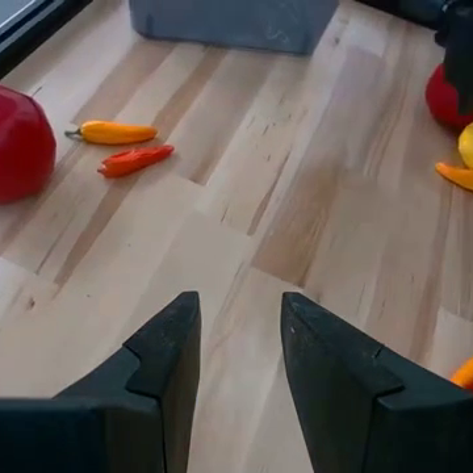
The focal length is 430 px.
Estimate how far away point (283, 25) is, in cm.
37.7
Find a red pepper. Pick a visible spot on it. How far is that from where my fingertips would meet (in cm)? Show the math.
Where the fingertips would meet: pixel (245, 314), depth ≈ 11.0 cm
Red pepper: pixel (129, 162), depth ≈ 29.7 cm
Forward = object depth - fingertip depth = 29.7 - 11.0 = 18.7 cm
Right of the fingertips ≈ -6.4 cm
Down from the fingertips ≈ -7.3 cm
Distance = √(forward² + right² + down²) = √(18.7² + (-6.4)² + (-7.3)²) = 21.1 cm
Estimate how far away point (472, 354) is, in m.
0.267
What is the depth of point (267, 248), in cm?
28.7
